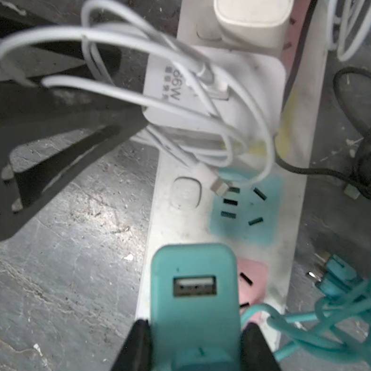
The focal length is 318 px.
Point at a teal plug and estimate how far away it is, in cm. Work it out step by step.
Position in the image: (194, 288)
Edges: (153, 351), (240, 337)
Apparent size = √((240 − 153)² + (351 − 337)²) = 88 px
True size ≈ 2.4 cm
Depth = focal length × true size / apparent size = 318 × 2.4 / 88 = 8.7 cm
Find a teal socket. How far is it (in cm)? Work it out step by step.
Position in the image: (244, 209)
Edges: (212, 202), (277, 213)
Apparent size = √((277 − 212)² + (213 − 202)²) = 66 px
True size ≈ 3.4 cm
Depth = focal length × true size / apparent size = 318 × 3.4 / 66 = 16.4 cm
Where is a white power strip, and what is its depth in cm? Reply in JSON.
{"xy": [300, 186], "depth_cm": 16.0}
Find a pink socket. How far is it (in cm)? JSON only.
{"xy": [253, 278], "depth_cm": 16.4}
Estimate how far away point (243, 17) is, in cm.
10.5
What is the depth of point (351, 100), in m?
0.18
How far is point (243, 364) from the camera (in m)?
0.09
